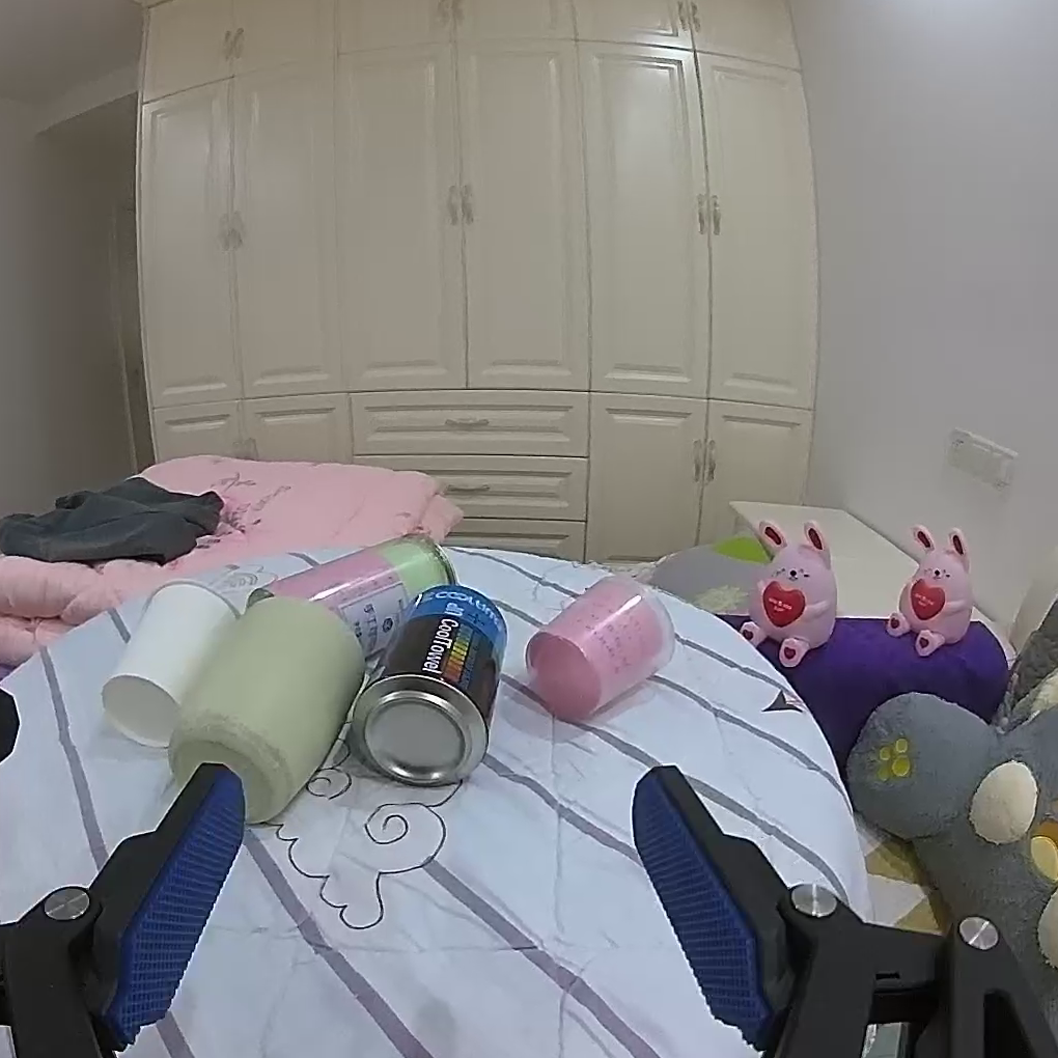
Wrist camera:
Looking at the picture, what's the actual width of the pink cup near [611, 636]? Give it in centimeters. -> 5.8cm.
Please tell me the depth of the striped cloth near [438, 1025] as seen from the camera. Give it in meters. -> 0.180m.
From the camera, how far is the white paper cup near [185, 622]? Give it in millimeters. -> 352mm.
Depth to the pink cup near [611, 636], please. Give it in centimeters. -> 34.0cm.
